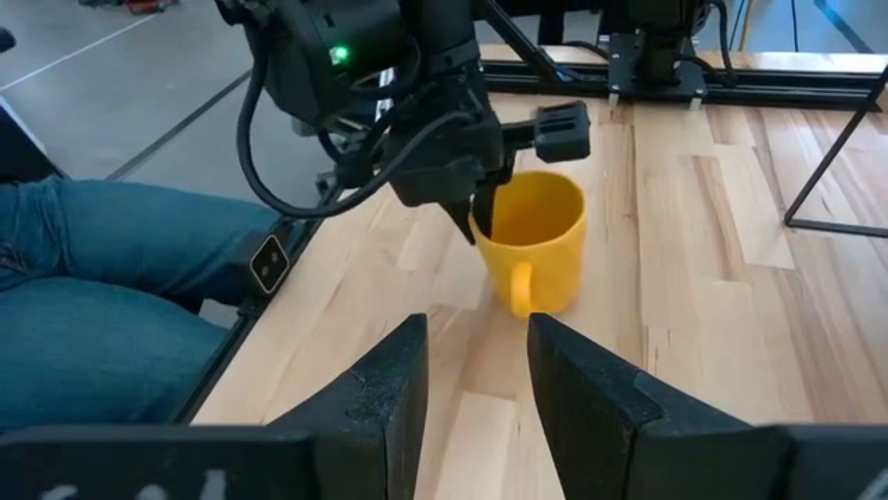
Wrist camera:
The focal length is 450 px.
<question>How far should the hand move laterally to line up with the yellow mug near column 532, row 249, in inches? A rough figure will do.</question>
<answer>right: 2 in</answer>
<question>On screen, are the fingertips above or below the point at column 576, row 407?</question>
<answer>above</answer>
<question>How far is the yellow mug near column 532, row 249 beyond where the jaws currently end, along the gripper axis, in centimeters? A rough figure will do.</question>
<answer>20 cm</answer>
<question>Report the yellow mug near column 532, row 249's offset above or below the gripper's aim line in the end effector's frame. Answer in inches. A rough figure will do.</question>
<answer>down: 2 in</answer>
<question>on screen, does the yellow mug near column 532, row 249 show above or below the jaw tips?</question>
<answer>above</answer>
